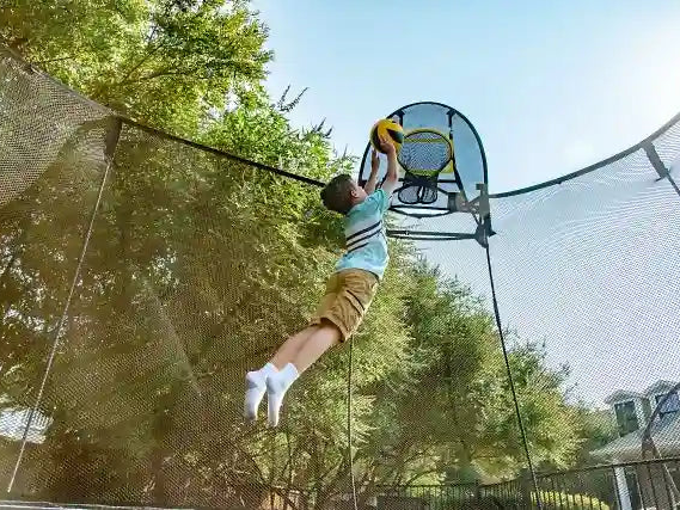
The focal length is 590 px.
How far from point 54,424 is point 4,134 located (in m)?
1.29

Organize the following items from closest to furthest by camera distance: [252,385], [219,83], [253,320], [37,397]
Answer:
[252,385] < [37,397] < [253,320] < [219,83]

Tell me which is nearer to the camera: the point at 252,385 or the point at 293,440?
the point at 252,385

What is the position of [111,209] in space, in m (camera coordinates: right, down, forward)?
(-1.11, -0.22, 2.88)

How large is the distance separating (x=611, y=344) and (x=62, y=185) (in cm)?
249

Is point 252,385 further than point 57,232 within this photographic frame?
No

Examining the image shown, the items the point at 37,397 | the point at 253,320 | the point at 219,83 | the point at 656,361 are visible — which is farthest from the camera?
the point at 219,83

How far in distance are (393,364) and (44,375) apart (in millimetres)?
1748

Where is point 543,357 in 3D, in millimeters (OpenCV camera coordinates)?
(949, 480, 2713)

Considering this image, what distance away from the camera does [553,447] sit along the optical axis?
278 centimetres

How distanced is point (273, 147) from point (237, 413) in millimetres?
2378

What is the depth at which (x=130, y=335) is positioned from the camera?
9.38ft

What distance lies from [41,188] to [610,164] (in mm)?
2520

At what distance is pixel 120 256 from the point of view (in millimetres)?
2929

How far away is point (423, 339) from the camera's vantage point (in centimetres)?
332

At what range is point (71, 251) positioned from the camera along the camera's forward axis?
2.78 m

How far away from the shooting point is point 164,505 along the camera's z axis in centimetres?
272

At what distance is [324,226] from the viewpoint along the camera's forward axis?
4024 millimetres

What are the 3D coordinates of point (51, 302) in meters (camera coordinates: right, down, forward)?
(-1.45, 0.24, 2.99)

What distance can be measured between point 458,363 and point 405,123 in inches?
50.4

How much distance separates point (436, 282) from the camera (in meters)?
3.23

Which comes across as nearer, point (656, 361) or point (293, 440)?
point (656, 361)

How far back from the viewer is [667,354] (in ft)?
7.12
